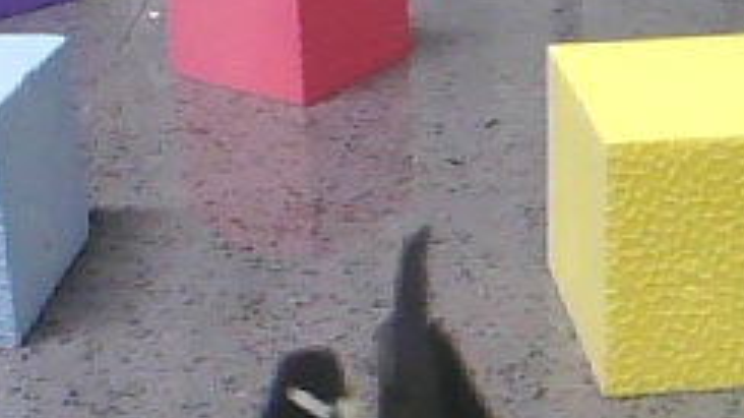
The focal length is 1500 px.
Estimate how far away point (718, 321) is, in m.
0.32
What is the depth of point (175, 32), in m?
0.53
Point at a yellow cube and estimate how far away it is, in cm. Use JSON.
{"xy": [718, 205], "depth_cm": 30.9}
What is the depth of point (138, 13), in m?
0.60
